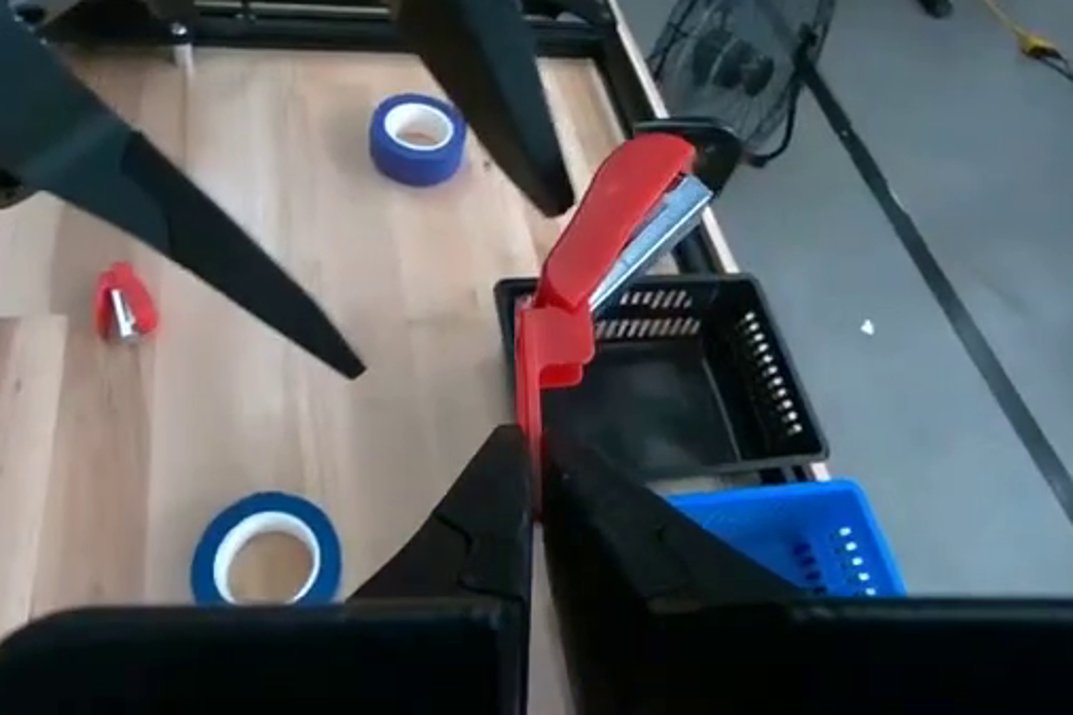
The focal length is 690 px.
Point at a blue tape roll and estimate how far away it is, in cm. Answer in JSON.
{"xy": [417, 132], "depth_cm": 45.6}
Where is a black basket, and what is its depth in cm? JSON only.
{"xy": [686, 405], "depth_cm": 39.5}
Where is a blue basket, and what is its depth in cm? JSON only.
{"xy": [798, 525], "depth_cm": 34.1}
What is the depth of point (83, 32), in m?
0.453
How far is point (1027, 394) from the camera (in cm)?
159.6
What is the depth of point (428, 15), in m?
0.128
